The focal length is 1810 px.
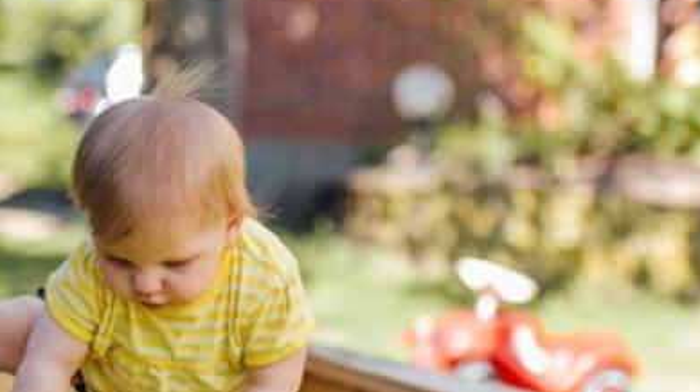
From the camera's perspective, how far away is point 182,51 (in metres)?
9.14

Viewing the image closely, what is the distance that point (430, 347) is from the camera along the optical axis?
5.20 metres

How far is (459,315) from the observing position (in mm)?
5370

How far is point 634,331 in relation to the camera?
8315 mm

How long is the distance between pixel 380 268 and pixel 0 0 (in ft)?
20.2

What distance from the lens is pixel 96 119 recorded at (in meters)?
2.23

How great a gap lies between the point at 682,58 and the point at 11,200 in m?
7.26

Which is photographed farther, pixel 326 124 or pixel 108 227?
pixel 326 124

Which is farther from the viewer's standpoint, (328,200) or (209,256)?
(328,200)

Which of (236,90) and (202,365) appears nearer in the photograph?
(202,365)

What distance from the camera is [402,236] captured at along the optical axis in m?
10.6

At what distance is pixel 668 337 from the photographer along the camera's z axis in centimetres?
819

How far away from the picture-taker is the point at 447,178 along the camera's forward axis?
413 inches

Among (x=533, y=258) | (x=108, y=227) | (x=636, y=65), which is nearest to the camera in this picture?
(x=108, y=227)

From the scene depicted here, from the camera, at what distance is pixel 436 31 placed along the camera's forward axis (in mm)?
12097

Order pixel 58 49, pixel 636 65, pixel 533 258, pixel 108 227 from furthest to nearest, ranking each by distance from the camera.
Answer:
pixel 58 49, pixel 636 65, pixel 533 258, pixel 108 227

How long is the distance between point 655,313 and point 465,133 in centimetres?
241

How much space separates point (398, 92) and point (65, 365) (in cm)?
942

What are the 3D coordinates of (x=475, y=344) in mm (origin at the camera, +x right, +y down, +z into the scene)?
(349, 412, 5025)

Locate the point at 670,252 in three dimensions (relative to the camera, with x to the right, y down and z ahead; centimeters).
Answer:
(171, 30, 966)

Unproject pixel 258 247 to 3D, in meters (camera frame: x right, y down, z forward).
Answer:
(-0.12, 0.07, 2.43)

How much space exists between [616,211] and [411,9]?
2883 millimetres

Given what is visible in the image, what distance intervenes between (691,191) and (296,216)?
281 cm
